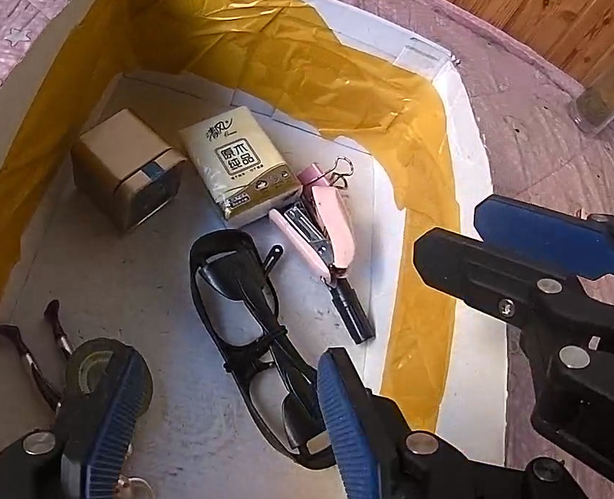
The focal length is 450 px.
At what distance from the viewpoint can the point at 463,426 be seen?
177mm

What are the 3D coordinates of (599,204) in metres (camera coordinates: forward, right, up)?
(0.506, 0.400, 0.057)

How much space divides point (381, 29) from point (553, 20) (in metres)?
0.500

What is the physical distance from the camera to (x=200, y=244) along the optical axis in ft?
0.822

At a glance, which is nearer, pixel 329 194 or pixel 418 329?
pixel 418 329

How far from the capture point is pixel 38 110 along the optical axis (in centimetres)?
18.2

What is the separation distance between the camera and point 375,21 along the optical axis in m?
0.256

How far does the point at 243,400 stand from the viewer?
0.800 ft

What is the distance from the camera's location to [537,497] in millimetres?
64

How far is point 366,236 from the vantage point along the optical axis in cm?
32.8

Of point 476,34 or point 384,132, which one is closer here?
point 384,132

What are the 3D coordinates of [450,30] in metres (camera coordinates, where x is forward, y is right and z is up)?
(0.554, 0.214, 0.302)

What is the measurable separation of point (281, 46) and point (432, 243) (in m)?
0.206

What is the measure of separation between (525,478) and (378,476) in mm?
30

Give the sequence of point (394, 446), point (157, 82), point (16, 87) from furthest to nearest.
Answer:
point (157, 82) > point (16, 87) > point (394, 446)

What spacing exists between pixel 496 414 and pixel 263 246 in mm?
181

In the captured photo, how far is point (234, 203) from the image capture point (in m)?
0.269

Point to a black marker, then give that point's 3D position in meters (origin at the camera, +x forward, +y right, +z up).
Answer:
(350, 310), at (0.284, 0.028, -0.039)
